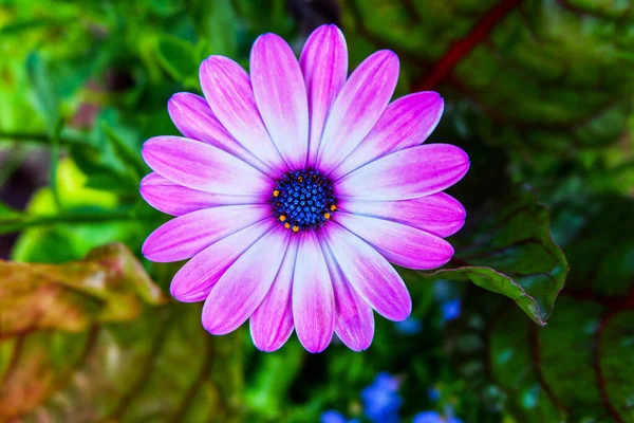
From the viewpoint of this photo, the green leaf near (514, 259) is 17.7cm away.
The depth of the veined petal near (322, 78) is 16.1cm.
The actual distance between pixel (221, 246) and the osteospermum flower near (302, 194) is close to 2.0cm.
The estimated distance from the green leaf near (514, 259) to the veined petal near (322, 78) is 5.4cm.
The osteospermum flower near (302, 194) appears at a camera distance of 17.6cm.
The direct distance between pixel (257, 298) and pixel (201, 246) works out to 1.4cm.
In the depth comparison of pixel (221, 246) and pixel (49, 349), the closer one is pixel (221, 246).
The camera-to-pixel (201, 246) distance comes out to 16.5cm.
